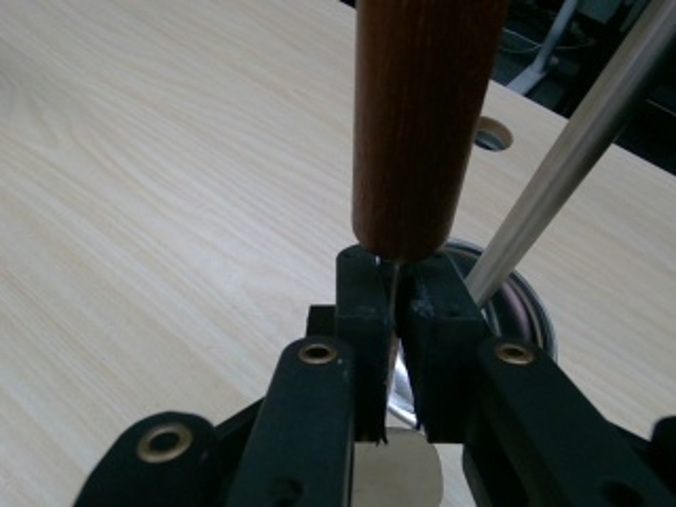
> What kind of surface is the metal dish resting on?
It is resting on a light-coloured table with a wood-grain finish.
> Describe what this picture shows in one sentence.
A black gripper holds a tool with a reddish-brown wooden handle above a pale wood-grain table, with a round shiny metal dish and a long rod behind it.
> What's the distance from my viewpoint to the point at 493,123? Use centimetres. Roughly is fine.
The picture puts the point at 493,123 at a depth of 46 cm.
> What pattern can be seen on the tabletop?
Streaky wood grain
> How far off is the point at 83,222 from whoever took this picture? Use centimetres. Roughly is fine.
The distance between the lens and the point at 83,222 is 33 cm.
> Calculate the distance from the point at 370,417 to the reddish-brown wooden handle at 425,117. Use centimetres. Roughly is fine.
The estimated distance from the reddish-brown wooden handle at 425,117 to the point at 370,417 is 5 cm.
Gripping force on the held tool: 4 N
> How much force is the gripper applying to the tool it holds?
The gripper is applying 4 N of force to the tool.
